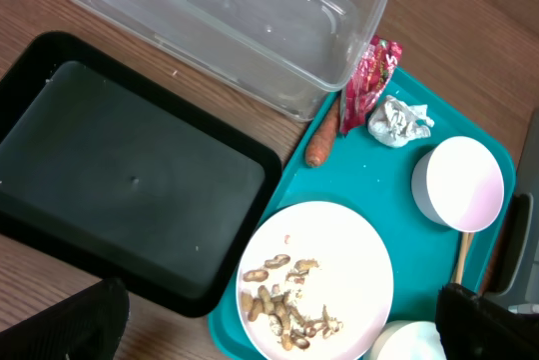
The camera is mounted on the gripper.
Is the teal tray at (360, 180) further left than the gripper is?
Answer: no
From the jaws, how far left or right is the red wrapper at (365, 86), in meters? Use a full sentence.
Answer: Laterally, the red wrapper at (365, 86) lies away from the gripper tips by 0.103 m to the right.
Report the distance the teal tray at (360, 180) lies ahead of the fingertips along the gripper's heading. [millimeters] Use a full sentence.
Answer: Projected onto the approach axis, the distance from the fingertips to the teal tray at (360, 180) comes to 301 mm.
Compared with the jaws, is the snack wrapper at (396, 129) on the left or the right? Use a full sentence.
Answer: Horizontally, the snack wrapper at (396, 129) is offset from the gripper to the right.
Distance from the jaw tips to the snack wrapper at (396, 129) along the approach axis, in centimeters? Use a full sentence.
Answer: Projected onto the approach axis, the distance from the fingertips to the snack wrapper at (396, 129) comes to 30.5 cm.
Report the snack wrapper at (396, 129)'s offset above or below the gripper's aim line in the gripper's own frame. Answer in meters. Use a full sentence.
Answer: The up/down move of the end effector in its own frame that lines it up with the snack wrapper at (396, 129) is 0.043 m down.
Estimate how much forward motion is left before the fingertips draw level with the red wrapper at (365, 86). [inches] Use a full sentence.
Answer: The approach depth from the fingertips to the red wrapper at (365, 86) is about 13.7 in.
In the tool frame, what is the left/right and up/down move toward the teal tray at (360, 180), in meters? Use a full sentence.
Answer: To line the gripper up with the teal tray at (360, 180) in its own frame, it should move 0.099 m to the right and 0.110 m down.
